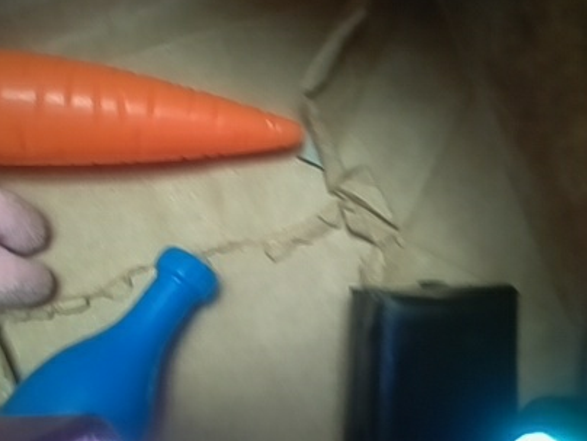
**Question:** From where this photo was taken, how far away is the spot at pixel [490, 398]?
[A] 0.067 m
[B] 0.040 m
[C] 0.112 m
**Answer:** C

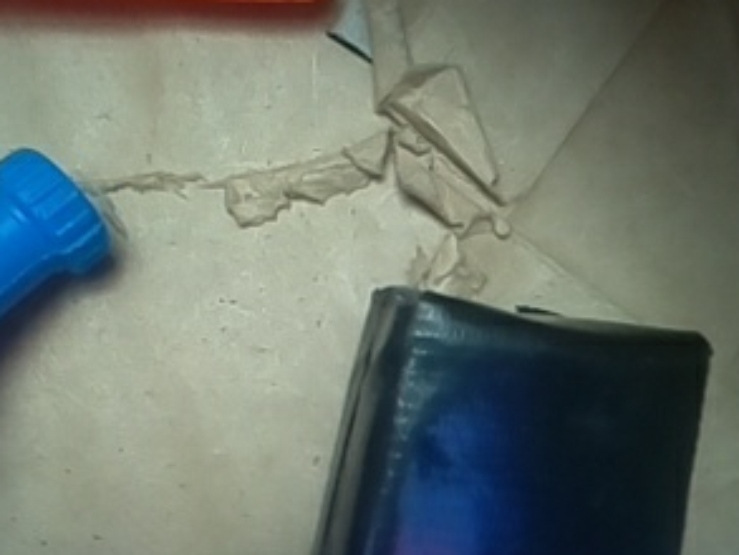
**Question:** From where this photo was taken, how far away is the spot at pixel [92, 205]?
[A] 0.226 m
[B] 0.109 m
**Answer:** B

